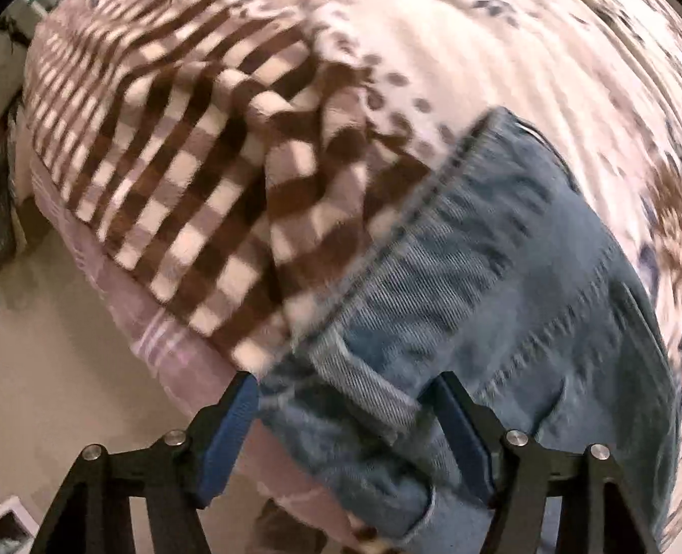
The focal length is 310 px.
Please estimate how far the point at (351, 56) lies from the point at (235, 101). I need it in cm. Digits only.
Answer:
6.9
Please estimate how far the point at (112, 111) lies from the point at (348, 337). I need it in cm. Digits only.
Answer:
19.8
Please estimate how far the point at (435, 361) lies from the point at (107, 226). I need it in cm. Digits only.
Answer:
18.7
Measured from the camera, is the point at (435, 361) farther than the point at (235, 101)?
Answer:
nope
